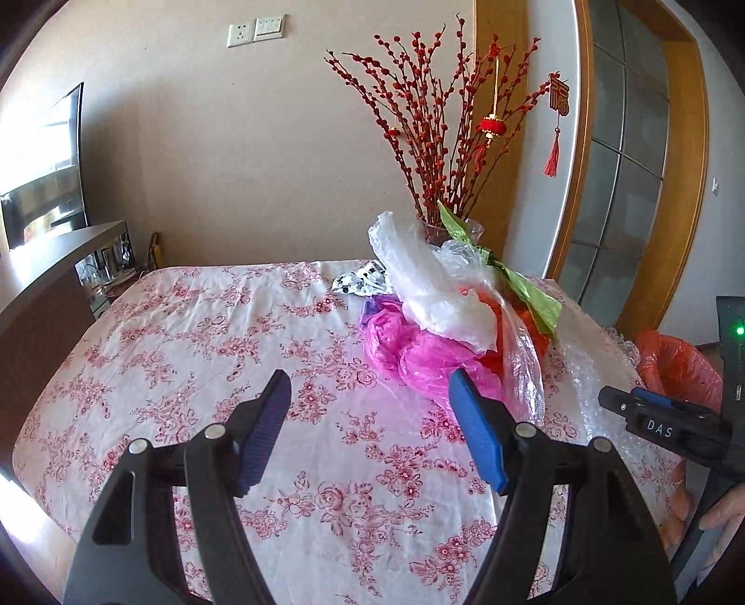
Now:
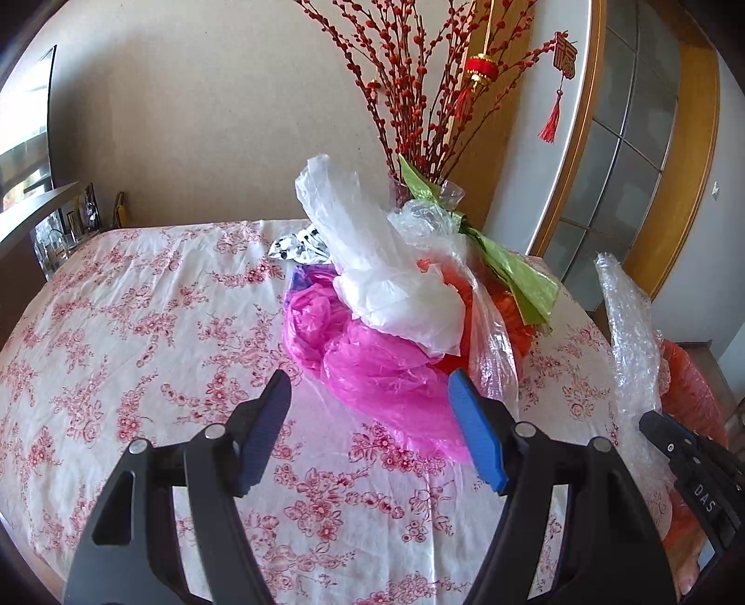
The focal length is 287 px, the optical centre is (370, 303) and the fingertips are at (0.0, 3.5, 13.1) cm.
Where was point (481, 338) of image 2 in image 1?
[510, 340]
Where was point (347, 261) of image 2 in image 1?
[411, 290]
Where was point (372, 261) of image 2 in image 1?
[429, 289]
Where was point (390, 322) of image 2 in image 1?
[448, 329]
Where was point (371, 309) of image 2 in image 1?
[434, 321]
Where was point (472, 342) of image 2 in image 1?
[504, 344]
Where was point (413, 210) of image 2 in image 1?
[451, 248]
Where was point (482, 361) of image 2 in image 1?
[512, 357]
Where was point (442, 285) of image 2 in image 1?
[479, 303]
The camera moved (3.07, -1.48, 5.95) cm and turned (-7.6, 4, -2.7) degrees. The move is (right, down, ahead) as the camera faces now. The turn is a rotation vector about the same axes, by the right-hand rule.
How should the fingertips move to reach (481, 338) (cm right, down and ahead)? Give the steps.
Match in image 1: (510, 340)
Lens distortion: too large to triangulate
Depth by eye ≈ 15.5 cm
Right of the camera ≈ 6.4 cm
Down from the camera ≈ 2.0 cm
From the fingertips = (right, down, depth) − fingertips = (6.4, 2.0, 15.5) − (0.0, 3.5, 13.1) = (6.4, -1.5, 2.4) cm
Between the fingers? no
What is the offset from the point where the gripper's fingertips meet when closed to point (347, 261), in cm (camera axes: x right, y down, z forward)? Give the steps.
Match in image 1: (411, 290)
Lens distortion: small
Corrected for the turn = (411, 290) rotated by (7.6, -4, 2.7) degrees = (393, 253)
Disparity in x = 393 − 347 = 46 px
Pixels from centre = 393 − 370 = 23 px
Depth = (focal length × move right − pixels from centre × move ahead) ÷ disparity = (287 × 3.07 − 23 × 5.95) ÷ 46 = (881.09 − 136.85) ÷ 46 = 744.24 ÷ 46 = 16.2 cm
Right of the camera = (x − centre x) × depth ÷ focal length = (347 − 370) × 16.2 ÷ 287 = -1.3 cm
Down from the camera = (y − centre y) × depth ÷ focal length = (261 − 303) × 16.2 ÷ 287 = -2.4 cm
From the fingertips = (right, down, depth) − fingertips = (-1.3, -2.4, 16.2) − (0.0, 3.5, 13.1) = (-1.3, -5.9, 3.1) cm
Between the fingers? no
